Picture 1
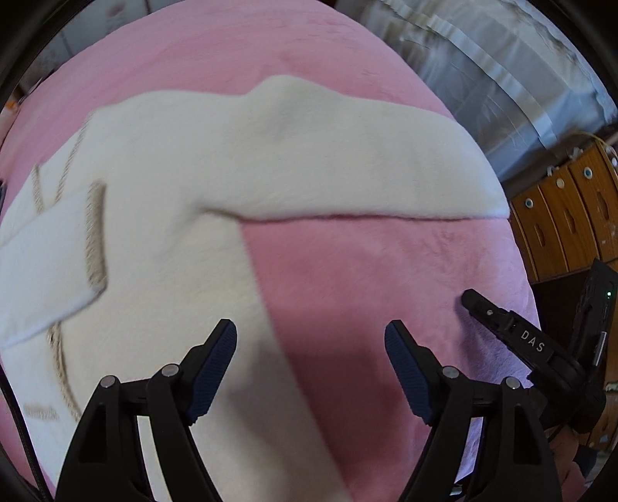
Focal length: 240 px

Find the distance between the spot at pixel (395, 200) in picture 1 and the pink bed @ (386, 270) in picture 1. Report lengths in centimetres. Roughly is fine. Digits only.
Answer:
7
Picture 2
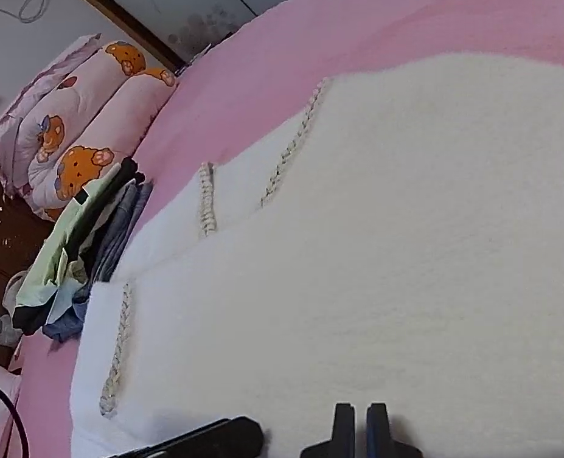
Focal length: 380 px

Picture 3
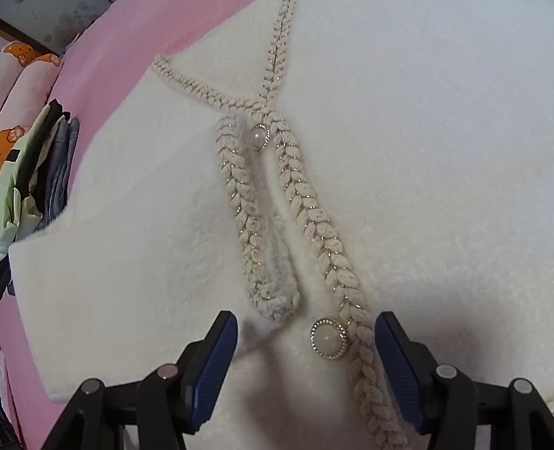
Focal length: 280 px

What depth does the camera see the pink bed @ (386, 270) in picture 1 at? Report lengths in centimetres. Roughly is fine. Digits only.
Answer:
19
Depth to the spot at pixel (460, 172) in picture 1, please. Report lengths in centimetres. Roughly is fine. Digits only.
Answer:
22
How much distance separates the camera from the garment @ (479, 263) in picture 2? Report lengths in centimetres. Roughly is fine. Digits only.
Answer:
14
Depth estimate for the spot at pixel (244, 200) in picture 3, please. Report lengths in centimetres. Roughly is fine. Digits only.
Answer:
16
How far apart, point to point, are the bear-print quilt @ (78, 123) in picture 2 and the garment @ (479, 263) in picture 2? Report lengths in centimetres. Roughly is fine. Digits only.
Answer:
135
